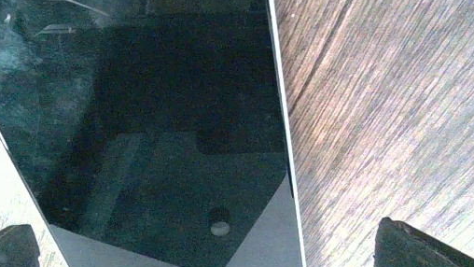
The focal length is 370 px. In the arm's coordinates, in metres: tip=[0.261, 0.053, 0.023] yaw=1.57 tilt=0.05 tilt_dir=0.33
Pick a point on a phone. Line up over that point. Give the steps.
Phone: at (118, 52)
Where the gripper would land: (205, 218)
Gap right in the image ≈ -0.018 m
Gap up in the image ≈ 0.049 m
Image right, in the arm's axes = (cos(yaw), sin(yaw)) = (cos(1.57), sin(1.57)) = (0.001, 1.000)
Image up, in the arm's axes = (-sin(yaw), cos(yaw)) = (-1.000, 0.001)
Move = gap right × image right + gap up × image up = -0.018 × (0.001, 1.000) + 0.049 × (-1.000, 0.001) = (-0.049, -0.018) m
New position = tip + move = (0.261, 0.053) + (-0.049, -0.018) = (0.212, 0.035) m
Length of the move = √((-0.049)² + (-0.018)²) = 0.052 m
Lined up before the move (within 0.02 m)? 0.052 ≥ 0.02, so no
